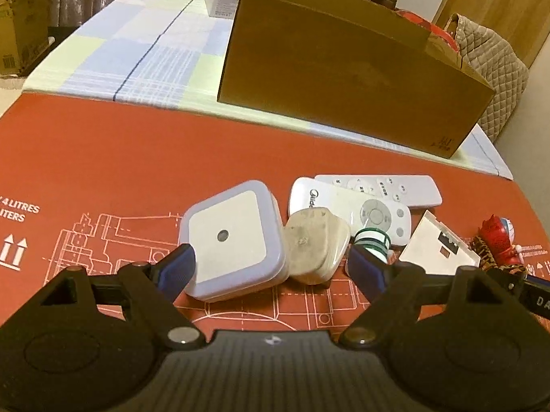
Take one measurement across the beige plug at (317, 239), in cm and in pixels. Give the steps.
Physical size ≈ 5.1 cm
Edges: (315, 207), (320, 283)
Apparent size = √((320 - 315)² + (283 - 207)²) = 76 px
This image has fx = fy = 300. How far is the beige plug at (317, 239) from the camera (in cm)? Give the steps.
Depth = focal length · physical size / apparent size = 300 · 5.1 / 76 = 20.1 cm
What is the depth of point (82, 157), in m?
0.224
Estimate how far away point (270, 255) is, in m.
0.151
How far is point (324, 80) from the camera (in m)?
0.304
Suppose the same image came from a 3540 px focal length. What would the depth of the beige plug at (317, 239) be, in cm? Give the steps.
Depth = focal length · physical size / apparent size = 3540 · 5.1 / 76 = 237.6 cm
